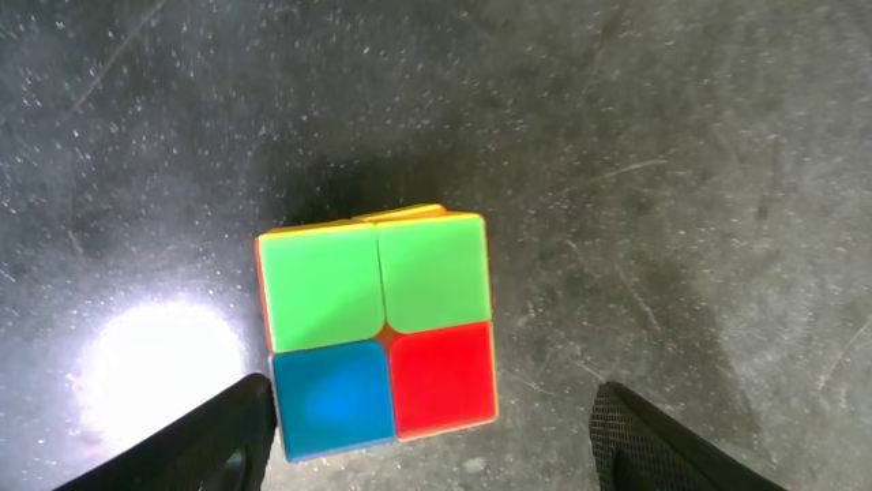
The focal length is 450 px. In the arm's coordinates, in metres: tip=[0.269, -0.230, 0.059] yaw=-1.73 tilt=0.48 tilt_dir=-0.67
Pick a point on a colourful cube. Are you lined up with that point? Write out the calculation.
Colourful cube: pixel (375, 328)
Where the gripper would land: (434, 386)
Offset right in the image ≈ -0.013 m
Offset up in the image ≈ 0.014 m
Image right, in the arm's axes = (cos(yaw), sin(yaw)) = (cos(-1.73), sin(-1.73)) = (-0.159, -0.987)
Image up, in the arm's axes = (-sin(yaw), cos(yaw)) = (0.987, -0.159)
Move = offset right · image right + offset up · image up = -0.013 · (-0.159, -0.987) + 0.014 · (0.987, -0.159) = (0.016, 0.011) m
Goal = tip + move = (0.269, -0.230) + (0.016, 0.011) = (0.285, -0.219) m
Distance to move = √(0.016² + 0.011²) = 0.019 m
Lined up (within 0.02 m)? 0.019 < 0.02, so yes
